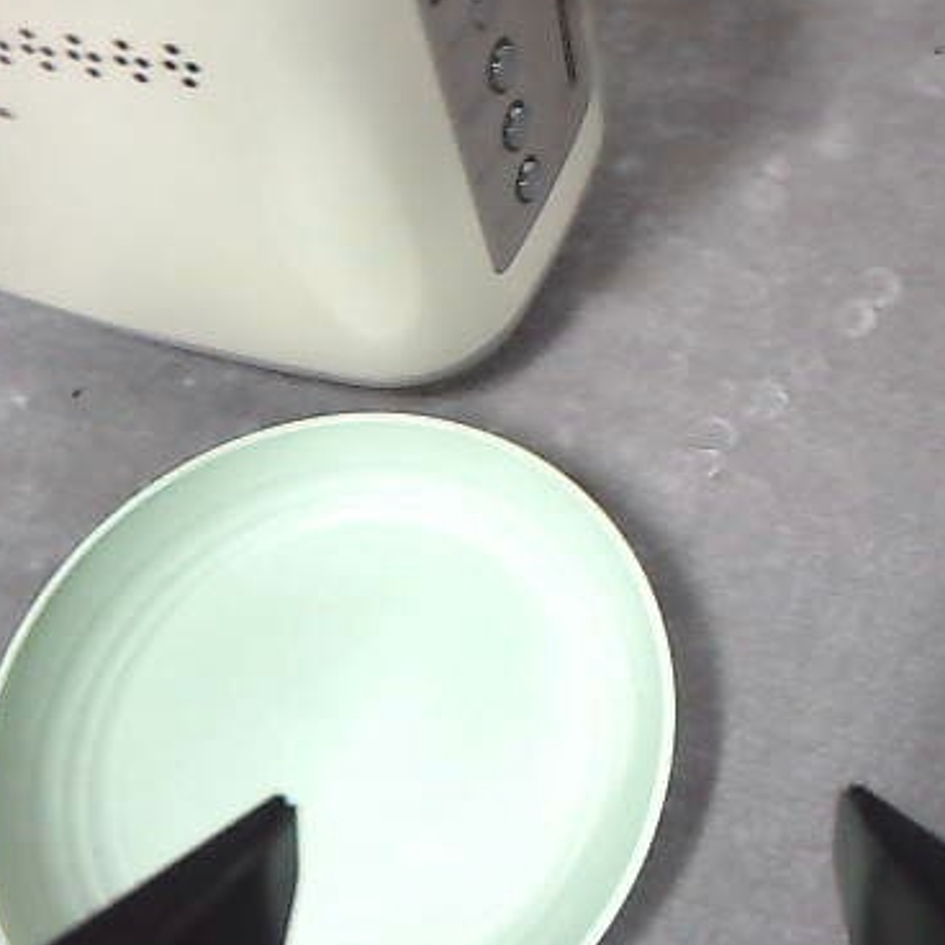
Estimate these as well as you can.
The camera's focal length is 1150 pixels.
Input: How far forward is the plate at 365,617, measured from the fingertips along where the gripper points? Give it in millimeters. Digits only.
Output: 225
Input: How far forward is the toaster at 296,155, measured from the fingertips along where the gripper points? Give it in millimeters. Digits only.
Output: 201
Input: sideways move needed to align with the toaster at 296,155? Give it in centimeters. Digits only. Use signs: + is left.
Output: 7
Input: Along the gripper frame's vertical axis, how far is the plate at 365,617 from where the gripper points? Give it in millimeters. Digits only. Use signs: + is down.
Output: 78
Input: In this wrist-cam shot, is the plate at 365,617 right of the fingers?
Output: no
